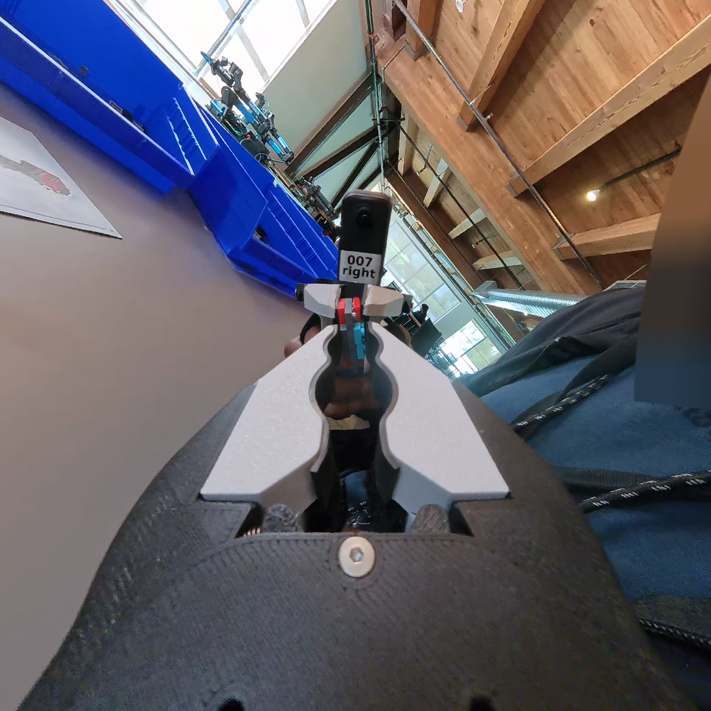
The estimated depth of the printed instruction sheet at (42, 188) from the camera is 9.5 in.
From where the picture was taken, the surface at (364, 704) is about 1.5 in away.
The surface at (521, 55) lies at roughly 123.2 in from the camera.
The camera is separated from the grey table at (134, 346) by 8.4 in.
Comparing the surface at (74, 268) and the surface at (16, 260), the smaller distance from the camera belongs to the surface at (16, 260).
The distance separating the grey table at (134, 346) and the printed instruction sheet at (42, 188) is roughly 6.4 in.
